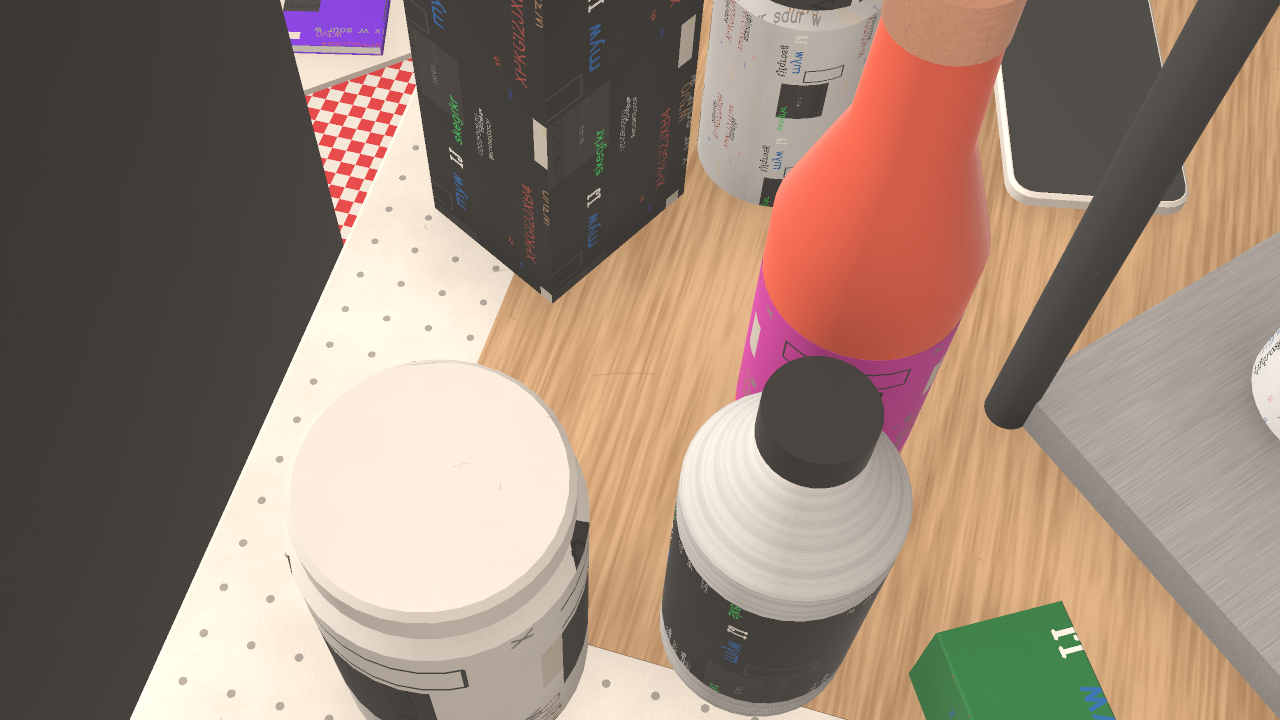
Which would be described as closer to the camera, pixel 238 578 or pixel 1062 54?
pixel 238 578

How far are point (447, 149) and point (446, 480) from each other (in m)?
0.189

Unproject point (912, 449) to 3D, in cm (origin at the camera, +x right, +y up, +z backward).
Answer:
(10.0, -3.3, -48.0)

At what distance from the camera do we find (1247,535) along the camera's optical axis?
1.469 ft

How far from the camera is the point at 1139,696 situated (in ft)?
1.427

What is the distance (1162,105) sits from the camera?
0.342 meters

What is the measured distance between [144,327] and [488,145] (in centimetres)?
45.7

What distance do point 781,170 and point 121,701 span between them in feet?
2.185

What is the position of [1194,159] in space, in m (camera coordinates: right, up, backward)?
(0.235, 0.085, -0.558)

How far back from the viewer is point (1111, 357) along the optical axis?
1.585 ft

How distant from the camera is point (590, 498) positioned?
0.465 m

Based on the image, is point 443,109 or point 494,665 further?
point 443,109

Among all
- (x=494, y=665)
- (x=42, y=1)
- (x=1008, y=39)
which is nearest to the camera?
(x=1008, y=39)

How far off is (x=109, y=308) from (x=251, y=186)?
0.190 metres

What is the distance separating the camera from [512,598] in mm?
318

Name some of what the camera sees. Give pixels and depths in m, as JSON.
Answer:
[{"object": "jar", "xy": [443, 544], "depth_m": 0.321}]

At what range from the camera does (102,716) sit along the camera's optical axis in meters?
0.896

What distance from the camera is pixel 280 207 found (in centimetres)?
100.3
